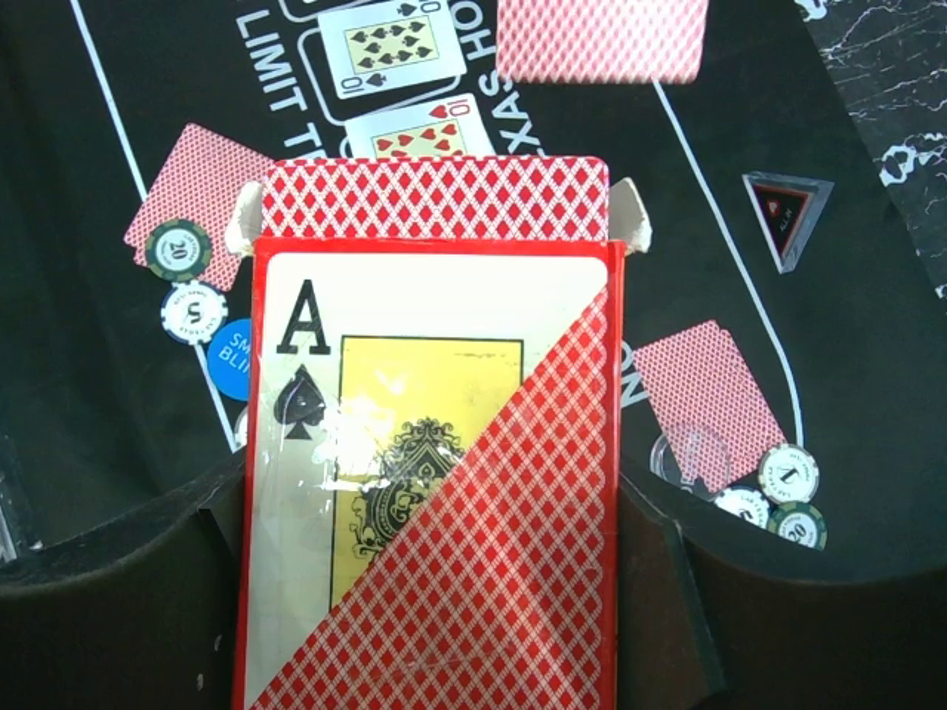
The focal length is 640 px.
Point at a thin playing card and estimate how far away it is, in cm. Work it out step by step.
Position in the image: (392, 45)
Edge pixels: (328, 57), (454, 32)
Apparent size = √((454 − 328)² + (57 − 32)²) = 128 px
Real size ≈ 8.6 cm
Distance from the camera = focal length × real size ÷ apparent size = 640 × 8.6 ÷ 128 = 43.0 cm
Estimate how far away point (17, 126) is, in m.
0.40
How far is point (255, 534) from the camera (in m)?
0.11
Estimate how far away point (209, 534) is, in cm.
9.5
